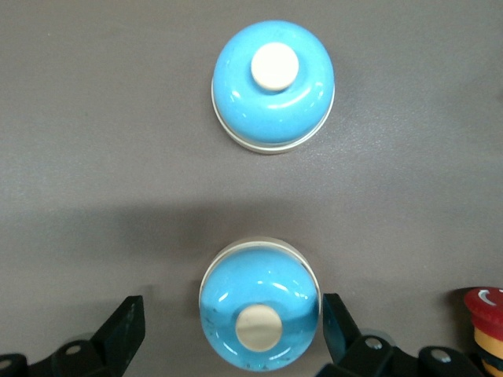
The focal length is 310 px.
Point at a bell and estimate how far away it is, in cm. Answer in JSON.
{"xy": [259, 310], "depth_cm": 13.3}
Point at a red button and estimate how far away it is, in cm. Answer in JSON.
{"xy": [486, 315], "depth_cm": 14.2}
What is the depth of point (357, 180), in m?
0.166
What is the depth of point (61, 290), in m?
0.172
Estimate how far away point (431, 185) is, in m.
0.165
